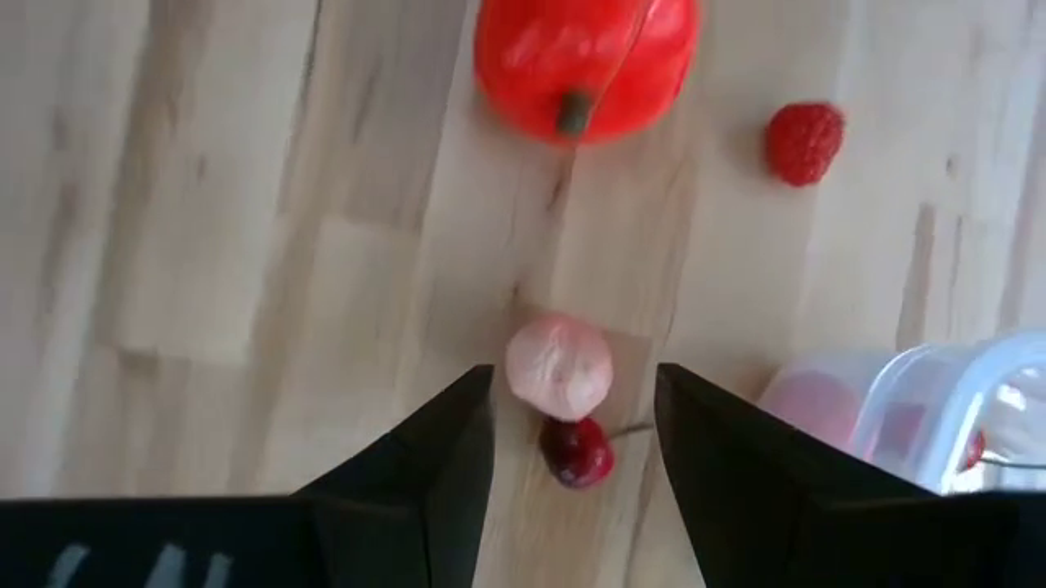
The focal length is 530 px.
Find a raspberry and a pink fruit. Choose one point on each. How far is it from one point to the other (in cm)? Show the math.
Raspberry: pixel (804, 129), depth ~ 16.9 cm
Pink fruit: pixel (558, 358), depth ~ 14.9 cm
Gap across the image ~ 10.7 cm
Depth gap = 16.9 - 14.9 = 2.0 cm
Straight-line distance = sqrt(gap across the image**2 + depth gap**2) = sqrt(10.7**2 + 2.0**2) = 10.9 cm
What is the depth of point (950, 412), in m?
0.10
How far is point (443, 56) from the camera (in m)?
0.17
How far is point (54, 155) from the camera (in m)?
0.15
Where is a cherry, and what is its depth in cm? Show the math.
Position in the image: (576, 441)
Opposite edges: (543, 453), (613, 453)
Size in the image = 613 - 543 = 70 px
Real size ~ 2.1 cm
Distance from the camera = focal length * real size / size in the image = 530 * 2.1 / 70 = 15.9 cm
